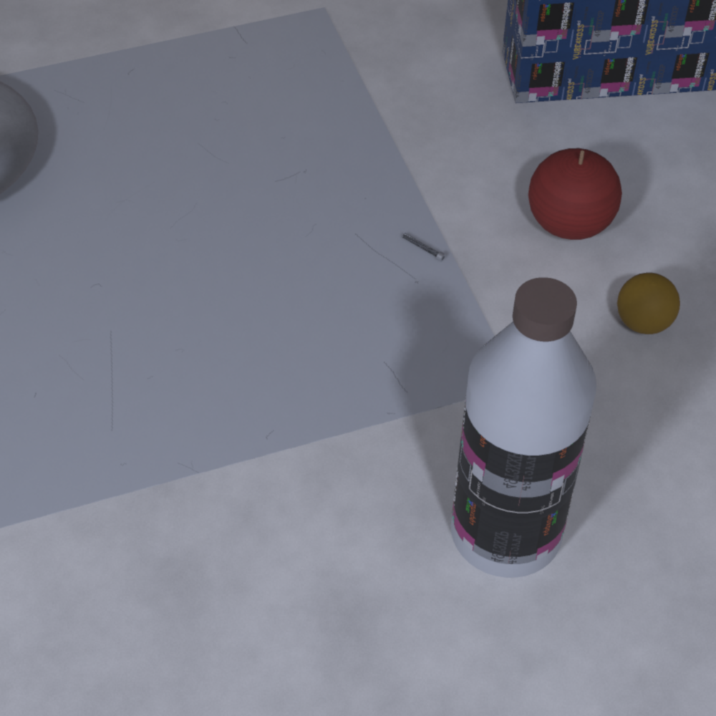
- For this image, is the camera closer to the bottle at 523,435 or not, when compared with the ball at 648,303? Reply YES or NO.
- YES.
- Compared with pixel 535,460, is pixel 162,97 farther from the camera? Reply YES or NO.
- YES.
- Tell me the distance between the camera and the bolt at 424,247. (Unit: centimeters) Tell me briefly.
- Around 103.2 cm.
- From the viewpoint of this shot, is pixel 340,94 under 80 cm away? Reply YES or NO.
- NO.
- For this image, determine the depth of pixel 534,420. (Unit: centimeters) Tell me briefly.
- Looks like 76.5 cm.
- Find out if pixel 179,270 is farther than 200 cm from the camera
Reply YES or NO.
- NO.
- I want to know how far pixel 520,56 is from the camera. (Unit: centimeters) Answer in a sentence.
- I'd estimate 109.6 cm.
